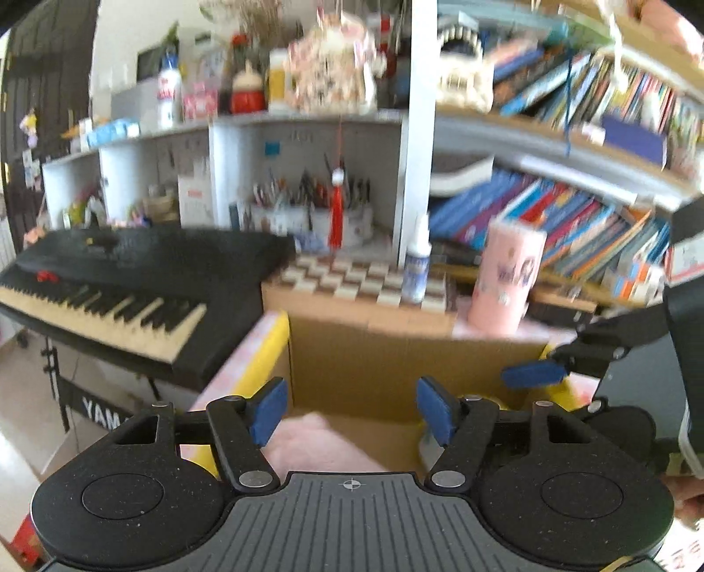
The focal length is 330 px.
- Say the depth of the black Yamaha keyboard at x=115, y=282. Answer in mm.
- Depth: 497mm.
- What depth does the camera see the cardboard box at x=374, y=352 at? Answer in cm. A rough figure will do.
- Approximately 28cm.
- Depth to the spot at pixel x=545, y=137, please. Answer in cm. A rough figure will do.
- I'd estimate 44cm.
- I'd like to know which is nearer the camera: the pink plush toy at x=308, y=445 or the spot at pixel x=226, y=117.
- It's the pink plush toy at x=308, y=445.
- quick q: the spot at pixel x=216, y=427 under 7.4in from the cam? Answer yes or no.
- Yes
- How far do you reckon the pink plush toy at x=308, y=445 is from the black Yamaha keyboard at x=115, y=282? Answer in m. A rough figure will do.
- Approximately 0.53m.
